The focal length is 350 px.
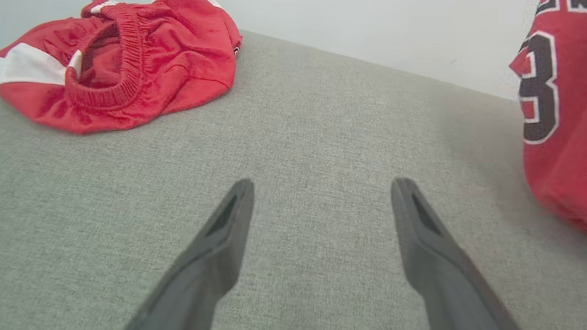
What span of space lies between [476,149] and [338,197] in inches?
6.67

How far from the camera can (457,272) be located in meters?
0.071

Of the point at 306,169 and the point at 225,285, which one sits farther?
the point at 306,169

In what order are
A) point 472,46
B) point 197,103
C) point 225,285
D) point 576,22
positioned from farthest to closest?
point 472,46, point 197,103, point 576,22, point 225,285

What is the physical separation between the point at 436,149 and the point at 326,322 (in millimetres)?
196

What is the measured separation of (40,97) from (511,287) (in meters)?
0.357

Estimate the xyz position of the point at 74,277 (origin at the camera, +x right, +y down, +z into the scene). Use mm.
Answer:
(-114, 59, 183)

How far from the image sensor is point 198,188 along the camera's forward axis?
234 mm

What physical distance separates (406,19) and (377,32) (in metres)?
0.058

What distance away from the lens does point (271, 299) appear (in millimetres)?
190

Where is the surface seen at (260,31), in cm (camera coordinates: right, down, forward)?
(-6.0, -25.9, 68.3)

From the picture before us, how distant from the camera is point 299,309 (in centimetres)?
18.8

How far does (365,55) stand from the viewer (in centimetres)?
68.1

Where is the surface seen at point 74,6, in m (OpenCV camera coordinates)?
(-0.426, -0.310, 0.703)

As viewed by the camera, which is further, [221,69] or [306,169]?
[221,69]

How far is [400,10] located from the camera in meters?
0.630

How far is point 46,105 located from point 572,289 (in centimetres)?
39.9

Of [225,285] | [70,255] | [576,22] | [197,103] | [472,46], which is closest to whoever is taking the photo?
[225,285]

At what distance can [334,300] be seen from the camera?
19.3cm

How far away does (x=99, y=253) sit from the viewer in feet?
0.636

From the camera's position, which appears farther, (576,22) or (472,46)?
(472,46)

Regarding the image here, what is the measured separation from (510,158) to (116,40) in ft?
1.256

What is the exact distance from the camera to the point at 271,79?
36.3cm
